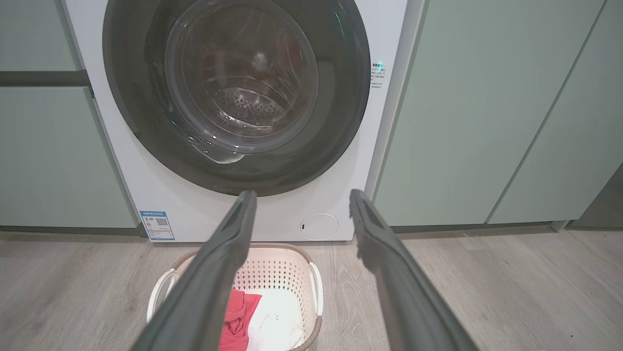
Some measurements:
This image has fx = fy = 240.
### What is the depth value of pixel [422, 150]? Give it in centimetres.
Around 61 cm.

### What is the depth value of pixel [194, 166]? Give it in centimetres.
Around 53 cm.

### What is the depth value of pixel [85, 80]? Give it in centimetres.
Around 45 cm.

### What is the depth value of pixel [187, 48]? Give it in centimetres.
Around 45 cm.

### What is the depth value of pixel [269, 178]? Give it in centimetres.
Around 55 cm.

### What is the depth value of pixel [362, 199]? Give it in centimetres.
Around 10 cm.

